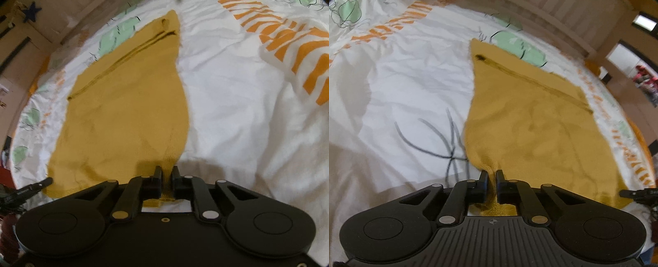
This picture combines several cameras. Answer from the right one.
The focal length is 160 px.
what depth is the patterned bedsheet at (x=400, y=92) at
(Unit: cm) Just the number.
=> 17.4
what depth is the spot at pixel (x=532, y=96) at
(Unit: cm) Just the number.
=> 31.8
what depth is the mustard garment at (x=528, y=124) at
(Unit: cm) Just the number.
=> 24.3
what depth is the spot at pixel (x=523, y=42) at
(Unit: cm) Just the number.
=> 56.6
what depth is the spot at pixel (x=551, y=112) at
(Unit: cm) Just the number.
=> 30.9
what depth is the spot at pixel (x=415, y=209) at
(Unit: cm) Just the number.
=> 6.2
